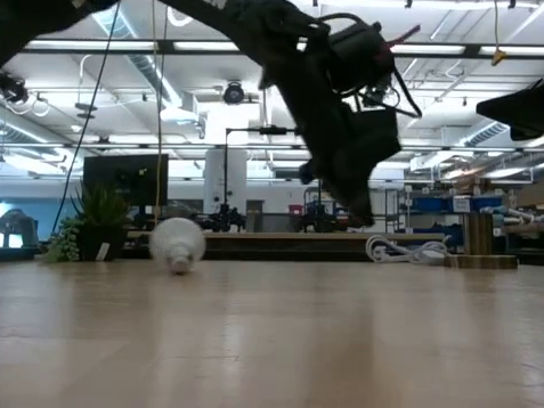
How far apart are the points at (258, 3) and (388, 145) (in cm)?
21.3
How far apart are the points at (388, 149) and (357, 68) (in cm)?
12.1
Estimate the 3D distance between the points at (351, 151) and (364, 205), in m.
0.109
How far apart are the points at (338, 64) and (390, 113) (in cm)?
8.3
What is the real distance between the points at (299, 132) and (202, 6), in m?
0.179
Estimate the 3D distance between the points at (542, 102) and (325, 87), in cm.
22.3
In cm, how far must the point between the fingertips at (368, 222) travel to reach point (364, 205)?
2.6
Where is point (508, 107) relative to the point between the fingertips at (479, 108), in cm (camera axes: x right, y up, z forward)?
2.1, -0.3, -1.6
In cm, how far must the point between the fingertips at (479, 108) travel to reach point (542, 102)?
5.7
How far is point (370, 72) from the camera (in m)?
0.432
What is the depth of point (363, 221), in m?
0.445
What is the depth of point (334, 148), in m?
0.415
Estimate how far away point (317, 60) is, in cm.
41.8
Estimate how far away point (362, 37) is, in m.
0.422
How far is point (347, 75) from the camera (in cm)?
42.7
